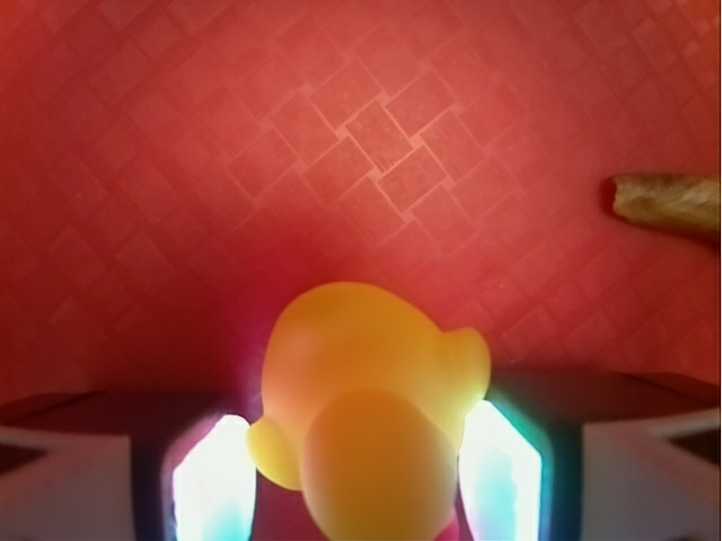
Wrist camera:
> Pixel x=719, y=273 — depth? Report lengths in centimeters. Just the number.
6.1
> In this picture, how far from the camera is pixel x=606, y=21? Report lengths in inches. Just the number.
2.1
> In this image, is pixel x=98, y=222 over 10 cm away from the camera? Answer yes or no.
no
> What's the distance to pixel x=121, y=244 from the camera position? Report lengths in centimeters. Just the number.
5.2
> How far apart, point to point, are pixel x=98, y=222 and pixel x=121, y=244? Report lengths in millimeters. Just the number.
4
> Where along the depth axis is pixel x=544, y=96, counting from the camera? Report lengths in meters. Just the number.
0.054
